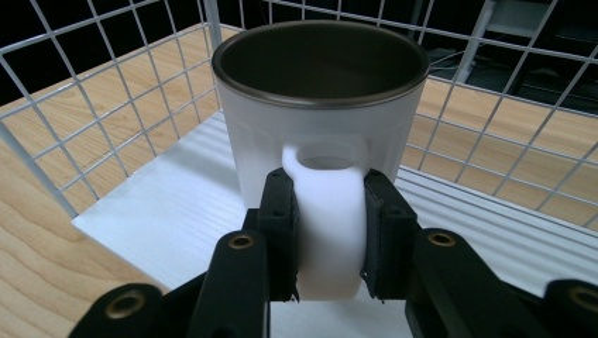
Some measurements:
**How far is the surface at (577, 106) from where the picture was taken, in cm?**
143.7 centimeters

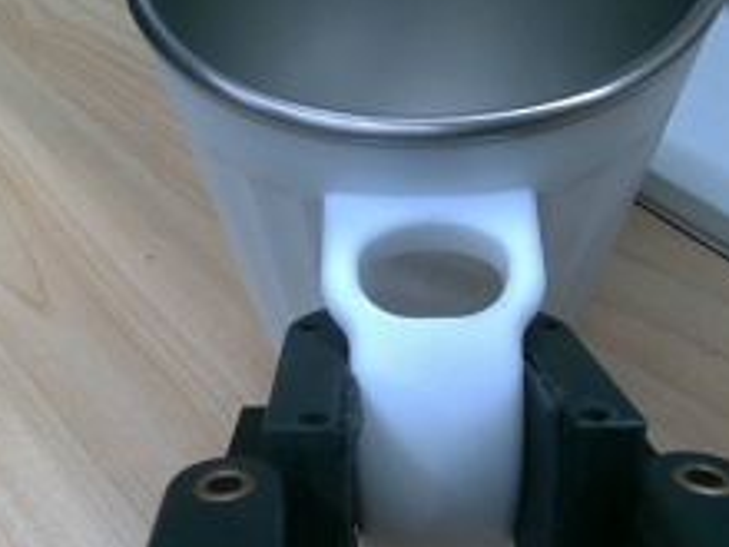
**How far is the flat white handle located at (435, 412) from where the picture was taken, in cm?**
7.8 centimeters

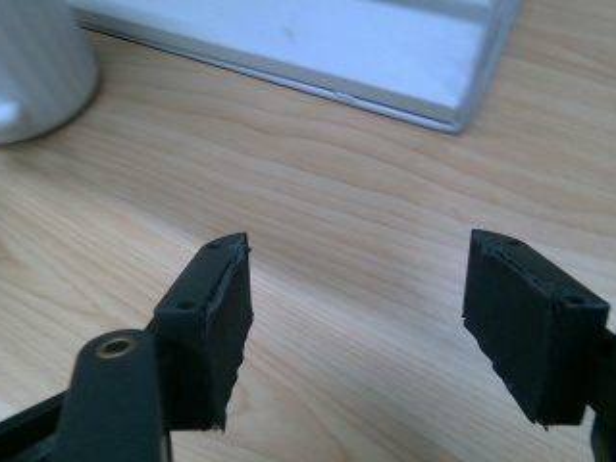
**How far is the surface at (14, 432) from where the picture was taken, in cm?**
6.1 centimeters

